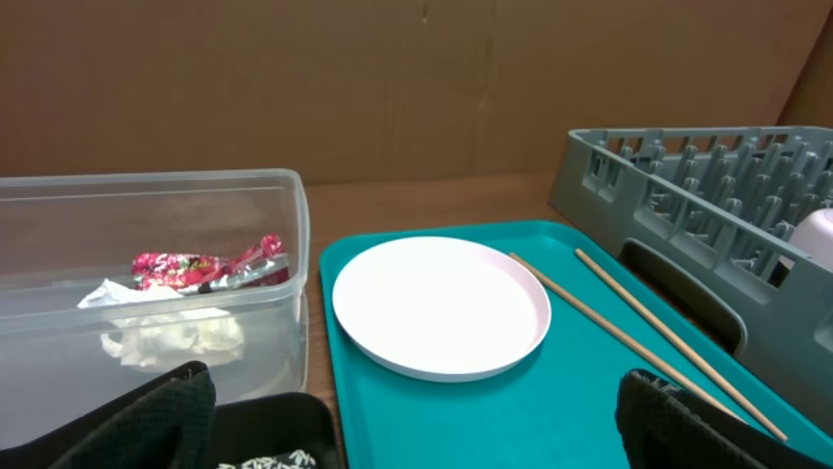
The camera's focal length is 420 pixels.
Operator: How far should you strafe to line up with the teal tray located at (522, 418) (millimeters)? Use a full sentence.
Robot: Taken left-right from the claw, the teal tray located at (522, 418) is located 72 millimeters to the right.
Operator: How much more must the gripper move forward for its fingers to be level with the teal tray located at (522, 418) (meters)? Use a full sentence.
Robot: Moving straight along its axis, the tool tip reaches the level of the teal tray located at (522, 418) after 0.132 meters.
